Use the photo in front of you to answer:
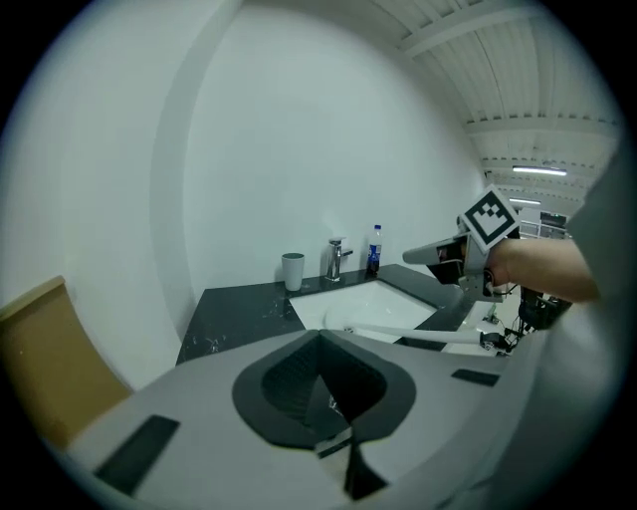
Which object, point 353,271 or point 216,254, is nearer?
point 216,254

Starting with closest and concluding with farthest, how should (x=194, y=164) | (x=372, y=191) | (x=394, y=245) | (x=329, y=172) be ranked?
(x=194, y=164), (x=329, y=172), (x=372, y=191), (x=394, y=245)

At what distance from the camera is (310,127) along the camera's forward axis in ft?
1.72

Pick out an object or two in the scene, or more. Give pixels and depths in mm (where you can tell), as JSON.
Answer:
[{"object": "brush handle", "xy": [418, 334]}, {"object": "sink", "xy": [368, 300], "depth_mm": 599}]

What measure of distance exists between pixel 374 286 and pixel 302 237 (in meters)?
0.41

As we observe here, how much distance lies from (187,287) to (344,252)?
2.172ft

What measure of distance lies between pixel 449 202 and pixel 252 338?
5.915 feet

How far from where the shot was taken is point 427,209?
99.2cm

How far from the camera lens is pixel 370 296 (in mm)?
624

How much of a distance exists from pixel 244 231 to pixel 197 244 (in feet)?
0.59

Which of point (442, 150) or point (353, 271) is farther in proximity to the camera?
point (442, 150)

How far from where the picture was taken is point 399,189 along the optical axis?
0.82 metres

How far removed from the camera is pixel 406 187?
849mm

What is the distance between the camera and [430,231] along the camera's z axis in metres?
1.07

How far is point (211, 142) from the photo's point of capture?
386 millimetres

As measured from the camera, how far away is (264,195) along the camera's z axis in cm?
52.6

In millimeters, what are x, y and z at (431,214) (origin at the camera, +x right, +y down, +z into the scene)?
(903, -333, 1029)

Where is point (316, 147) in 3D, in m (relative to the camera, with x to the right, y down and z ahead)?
(-0.016, -0.460, 0.559)
